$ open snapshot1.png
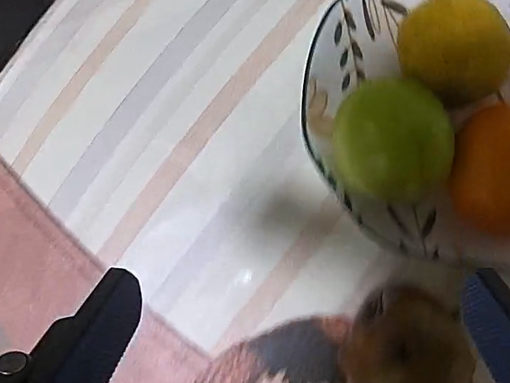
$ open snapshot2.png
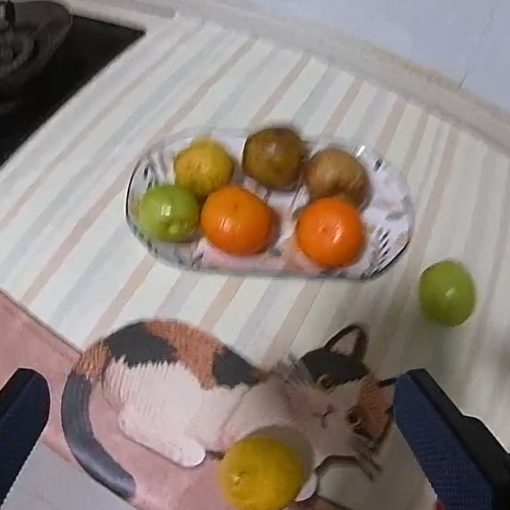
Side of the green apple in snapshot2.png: left.
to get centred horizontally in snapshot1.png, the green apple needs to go left.
